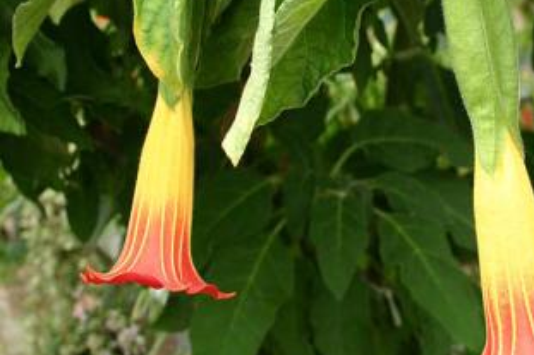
the trumpet-shaped flower at <521, 290> z distance from camera (cm): 83
the yellow flower tube at <162, 210> distance from lens (cm): 90
d(the trumpet-shaped flower at <521, 290>, the yellow flower tube at <162, 210>) (cm): 19
depth at pixel <273, 24> (cm): 81
distance from camera to pixel <474, 4> (cm): 82
pixel <174, 275> distance to camera (cm): 89
pixel <318, 45> distance from lens (cm): 90
